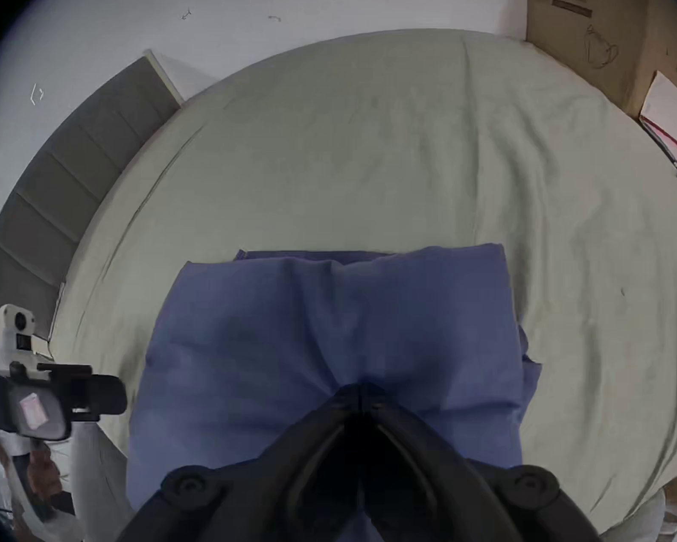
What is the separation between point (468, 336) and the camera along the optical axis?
0.113 metres

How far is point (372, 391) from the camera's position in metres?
0.094

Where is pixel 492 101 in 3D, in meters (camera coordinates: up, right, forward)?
(0.213, 0.183, 0.211)

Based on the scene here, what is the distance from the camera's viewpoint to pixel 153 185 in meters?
0.350

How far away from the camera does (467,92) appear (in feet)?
0.756

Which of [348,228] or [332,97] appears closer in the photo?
[348,228]

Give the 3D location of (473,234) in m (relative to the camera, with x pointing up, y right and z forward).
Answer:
(0.025, 0.088, 0.142)

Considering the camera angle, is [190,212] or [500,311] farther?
[190,212]

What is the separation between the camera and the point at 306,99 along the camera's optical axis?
1.021ft

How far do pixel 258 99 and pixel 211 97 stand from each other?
41.2 centimetres

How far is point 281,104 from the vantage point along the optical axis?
0.326 metres

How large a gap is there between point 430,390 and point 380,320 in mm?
47

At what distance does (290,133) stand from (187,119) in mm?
538

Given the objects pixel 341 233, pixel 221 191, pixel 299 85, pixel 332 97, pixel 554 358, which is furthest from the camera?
pixel 299 85

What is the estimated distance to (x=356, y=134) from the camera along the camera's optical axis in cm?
22.6

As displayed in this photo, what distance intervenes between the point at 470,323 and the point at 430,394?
1.73 inches

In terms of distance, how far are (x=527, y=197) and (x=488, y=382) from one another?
0.454 ft

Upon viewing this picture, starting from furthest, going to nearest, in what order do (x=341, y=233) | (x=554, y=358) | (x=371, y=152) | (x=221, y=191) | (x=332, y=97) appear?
(x=332, y=97) > (x=221, y=191) > (x=371, y=152) > (x=341, y=233) > (x=554, y=358)

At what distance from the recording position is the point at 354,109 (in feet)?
0.841

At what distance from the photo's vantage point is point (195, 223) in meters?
0.237

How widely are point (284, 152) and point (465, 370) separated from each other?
0.261m

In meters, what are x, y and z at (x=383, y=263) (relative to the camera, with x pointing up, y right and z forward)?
(0.005, 0.027, 0.147)

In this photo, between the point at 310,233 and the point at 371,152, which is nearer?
the point at 310,233
